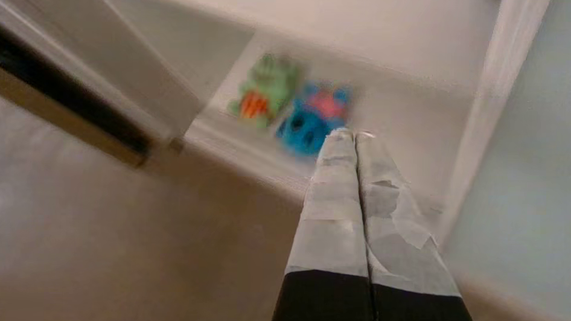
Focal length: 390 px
Input: Depth to point 93,105, please. Use mm.
Output: 1044
Input: Who's farther from the camera here, point 124,3 or point 186,73?
Output: point 186,73
Input: I need to know: is point 23,54 over 600 millimetres from the camera?
Output: yes
Input: Judging from the image, how far is point 23,54 from point 445,158? Use mm.
Output: 918
Input: Check whether the distance from the camera to point 419,100 is below 2200 millimetres.
Output: yes
Input: At what distance from the camera does point 445,158 appear? Use mm.
Output: 827
